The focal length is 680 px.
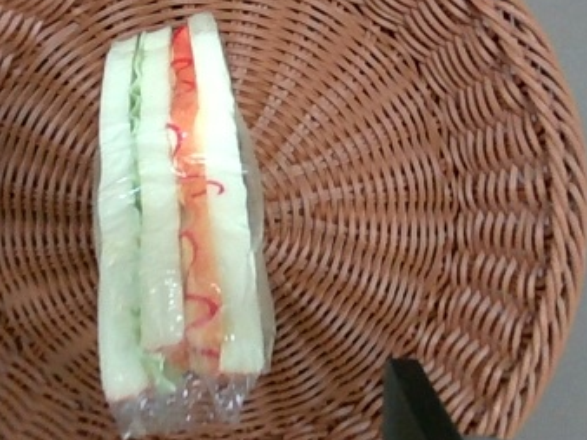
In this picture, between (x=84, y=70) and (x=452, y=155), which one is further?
(x=452, y=155)

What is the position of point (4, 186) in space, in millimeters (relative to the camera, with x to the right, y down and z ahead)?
(-128, -14, 289)

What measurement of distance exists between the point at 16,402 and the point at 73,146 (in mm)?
114

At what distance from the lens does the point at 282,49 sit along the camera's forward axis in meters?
0.29

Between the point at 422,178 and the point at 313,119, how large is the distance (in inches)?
2.20

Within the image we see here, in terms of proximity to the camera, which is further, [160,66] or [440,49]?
[440,49]

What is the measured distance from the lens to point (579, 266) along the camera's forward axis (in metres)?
0.28

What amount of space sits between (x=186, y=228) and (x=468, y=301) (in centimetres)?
15.6

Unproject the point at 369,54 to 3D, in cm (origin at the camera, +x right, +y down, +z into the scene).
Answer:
(3.3, -7.3, 29.4)

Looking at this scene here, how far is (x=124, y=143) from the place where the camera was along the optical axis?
0.697 ft

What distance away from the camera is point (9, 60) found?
27.6cm

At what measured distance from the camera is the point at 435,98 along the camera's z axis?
12.03 inches

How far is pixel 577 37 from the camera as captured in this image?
0.32 meters

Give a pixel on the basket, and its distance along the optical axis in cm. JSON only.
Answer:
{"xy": [445, 40], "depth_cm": 28.0}

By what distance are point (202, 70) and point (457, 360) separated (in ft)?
0.56

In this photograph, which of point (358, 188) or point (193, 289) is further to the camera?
point (358, 188)

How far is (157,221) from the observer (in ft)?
0.66

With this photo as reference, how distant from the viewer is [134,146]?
8.31 inches
